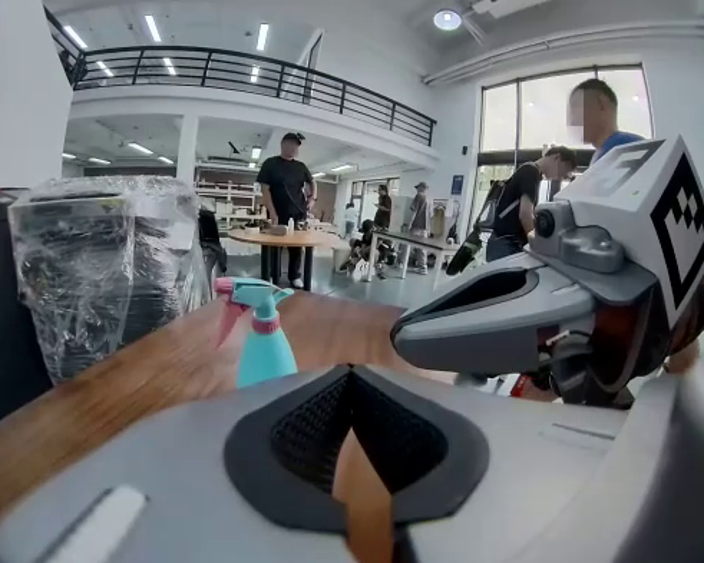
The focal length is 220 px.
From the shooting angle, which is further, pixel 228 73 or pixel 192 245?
pixel 228 73

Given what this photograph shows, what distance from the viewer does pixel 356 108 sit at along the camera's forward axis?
10.875ft

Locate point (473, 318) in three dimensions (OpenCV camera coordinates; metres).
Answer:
(0.058, 0.019, 0.096)

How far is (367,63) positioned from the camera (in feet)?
9.954

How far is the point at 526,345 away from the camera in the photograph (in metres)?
0.081

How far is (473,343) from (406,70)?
5696 mm

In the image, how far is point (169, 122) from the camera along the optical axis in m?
2.320

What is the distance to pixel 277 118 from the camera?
281.7 centimetres

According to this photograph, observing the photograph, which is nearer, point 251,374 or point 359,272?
point 251,374

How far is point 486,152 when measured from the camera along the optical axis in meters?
3.466

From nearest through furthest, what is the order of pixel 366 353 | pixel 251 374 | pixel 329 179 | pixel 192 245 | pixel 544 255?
pixel 544 255, pixel 251 374, pixel 366 353, pixel 192 245, pixel 329 179

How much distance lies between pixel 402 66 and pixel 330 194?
359.3 centimetres

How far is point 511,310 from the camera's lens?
0.291ft

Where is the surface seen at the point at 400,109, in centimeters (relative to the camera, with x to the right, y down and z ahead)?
(102.9, -354.2, 362.0)

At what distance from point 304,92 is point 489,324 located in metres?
4.422

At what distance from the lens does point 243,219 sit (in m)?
3.533

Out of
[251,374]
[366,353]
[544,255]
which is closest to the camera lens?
[544,255]

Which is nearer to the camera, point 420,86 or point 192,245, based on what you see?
point 192,245

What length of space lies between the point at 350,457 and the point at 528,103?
5.189m

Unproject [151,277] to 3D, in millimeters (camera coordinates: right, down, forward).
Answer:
(-512, 1, 436)

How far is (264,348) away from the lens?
8.50 inches

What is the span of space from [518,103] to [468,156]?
4.789 ft

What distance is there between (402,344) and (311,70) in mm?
4545
